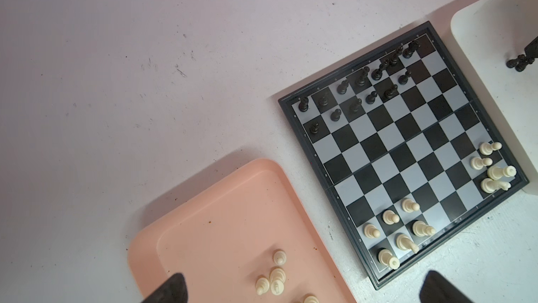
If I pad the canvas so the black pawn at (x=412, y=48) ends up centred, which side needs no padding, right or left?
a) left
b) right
a
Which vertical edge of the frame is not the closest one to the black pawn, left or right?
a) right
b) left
b
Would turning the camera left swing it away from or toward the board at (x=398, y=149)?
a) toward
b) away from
b
